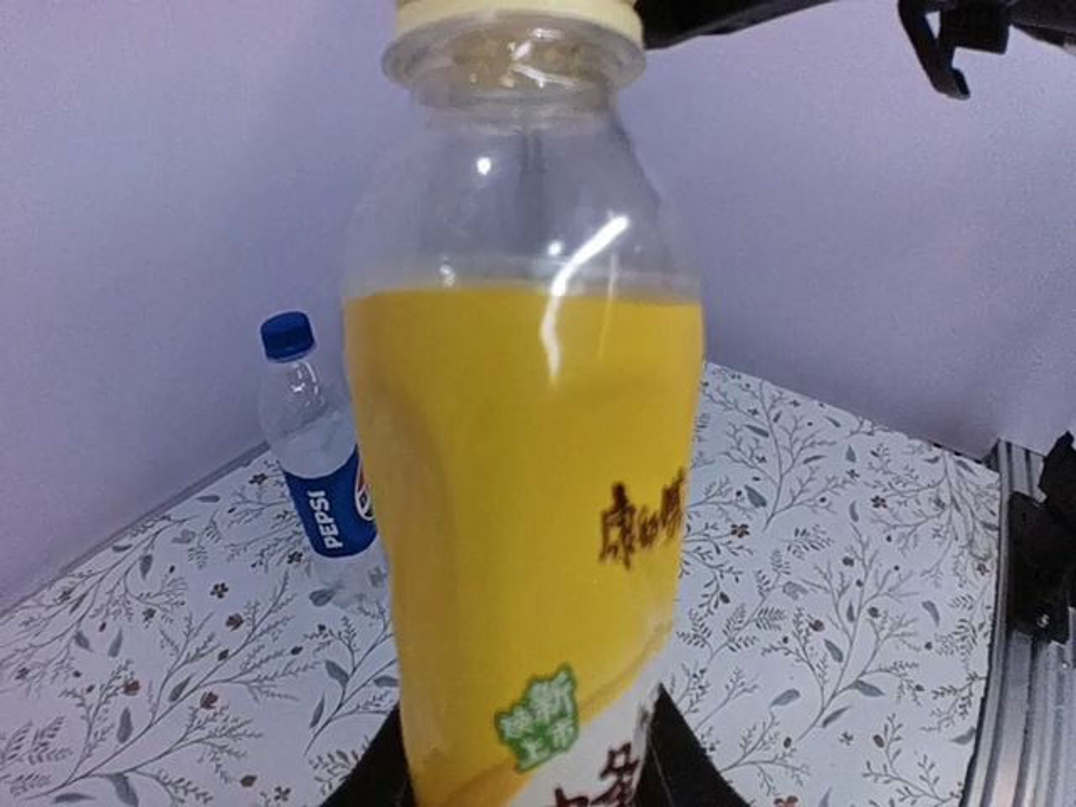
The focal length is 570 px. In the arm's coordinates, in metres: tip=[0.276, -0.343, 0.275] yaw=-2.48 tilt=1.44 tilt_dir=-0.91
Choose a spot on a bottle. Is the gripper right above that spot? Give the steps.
Bottle: at (305, 404)
Going straight down, the gripper lands at: (534, 686)
Offset right in the picture ~ -0.135 m
Offset up in the picture ~ 0.217 m
Picture right, in the arm's axes = (cos(yaw), sin(yaw)) = (cos(-2.48), sin(-2.48)) = (-0.789, -0.614)
Picture up, in the arm's axes = (-sin(yaw), cos(yaw)) = (0.614, -0.789)
Move = offset right * picture right + offset up * picture up = -0.135 * (-0.789, -0.614) + 0.217 * (0.614, -0.789) = (0.240, -0.088) m
New position = tip + move = (0.276, -0.343) + (0.240, -0.088) = (0.516, -0.431) m
Length of the move = sqrt(0.240**2 + (-0.088)**2) = 0.256 m
Lined up (within 0.02 m)? 0.256 >= 0.02, so no
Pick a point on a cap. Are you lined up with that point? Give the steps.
Cap: at (286, 332)
Going straight down, the gripper lands at: (534, 686)
Offset right in the picture ~ -0.141 m
Offset up in the picture ~ 0.225 m
Picture right, in the arm's axes = (cos(yaw), sin(yaw)) = (cos(-2.48), sin(-2.48)) = (-0.789, -0.614)
Picture up, in the arm's axes = (-sin(yaw), cos(yaw)) = (0.614, -0.789)
Move = offset right * picture right + offset up * picture up = -0.141 * (-0.789, -0.614) + 0.225 * (0.614, -0.789) = (0.249, -0.091) m
New position = tip + move = (0.276, -0.343) + (0.249, -0.091) = (0.525, -0.434) m
Length of the move = sqrt(0.249**2 + (-0.091)**2) = 0.265 m
Lined up (within 0.02 m)? 0.265 >= 0.02, so no
